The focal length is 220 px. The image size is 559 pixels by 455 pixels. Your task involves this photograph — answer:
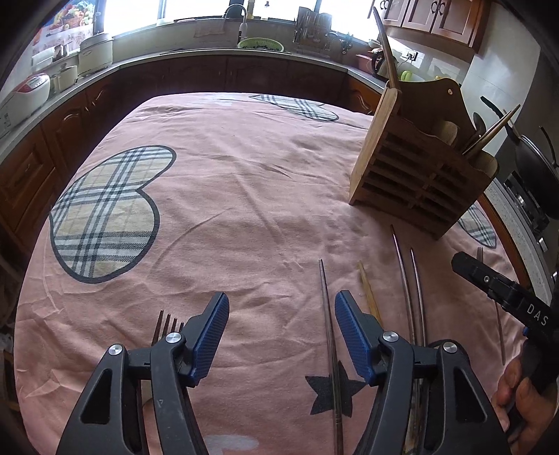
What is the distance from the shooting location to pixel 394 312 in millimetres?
178

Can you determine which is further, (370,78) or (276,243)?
(370,78)

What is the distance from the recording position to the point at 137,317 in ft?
0.445

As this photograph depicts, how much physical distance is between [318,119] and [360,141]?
10.6cm

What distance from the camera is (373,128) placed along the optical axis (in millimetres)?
218

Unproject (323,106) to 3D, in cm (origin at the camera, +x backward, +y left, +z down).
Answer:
(-48.4, -10.7, -34.9)

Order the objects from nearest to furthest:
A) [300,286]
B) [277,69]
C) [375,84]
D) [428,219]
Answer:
[300,286]
[428,219]
[375,84]
[277,69]

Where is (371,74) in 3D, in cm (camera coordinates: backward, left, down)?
(-116.9, -66.8, -124.0)

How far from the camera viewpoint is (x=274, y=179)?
0.844 feet

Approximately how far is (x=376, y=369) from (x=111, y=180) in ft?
1.061

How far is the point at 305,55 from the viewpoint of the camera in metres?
1.084

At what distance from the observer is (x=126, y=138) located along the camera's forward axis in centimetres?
27.2

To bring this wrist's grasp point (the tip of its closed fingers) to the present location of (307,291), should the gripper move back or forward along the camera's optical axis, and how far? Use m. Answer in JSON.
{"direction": "forward", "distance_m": 0.049}

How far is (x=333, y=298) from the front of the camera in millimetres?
180

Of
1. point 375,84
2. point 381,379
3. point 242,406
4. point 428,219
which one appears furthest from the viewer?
point 375,84

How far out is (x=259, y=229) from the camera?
0.683 ft

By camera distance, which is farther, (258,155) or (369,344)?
(258,155)

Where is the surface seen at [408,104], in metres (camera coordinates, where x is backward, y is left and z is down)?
(-0.191, -0.154, -0.164)

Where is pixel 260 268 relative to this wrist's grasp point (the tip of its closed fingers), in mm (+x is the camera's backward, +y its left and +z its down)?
(-54, 19, -9)

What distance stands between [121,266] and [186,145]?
8.00 inches

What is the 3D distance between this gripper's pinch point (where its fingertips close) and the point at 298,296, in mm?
49

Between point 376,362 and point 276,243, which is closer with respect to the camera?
point 376,362

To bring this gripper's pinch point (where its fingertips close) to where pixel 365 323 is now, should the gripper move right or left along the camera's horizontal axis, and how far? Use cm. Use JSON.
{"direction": "right", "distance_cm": 3.7}

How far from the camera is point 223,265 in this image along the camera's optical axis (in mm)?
180

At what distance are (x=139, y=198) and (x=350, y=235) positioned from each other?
240 mm

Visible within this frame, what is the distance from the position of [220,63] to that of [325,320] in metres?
1.410

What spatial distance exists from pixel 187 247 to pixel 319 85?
1397mm
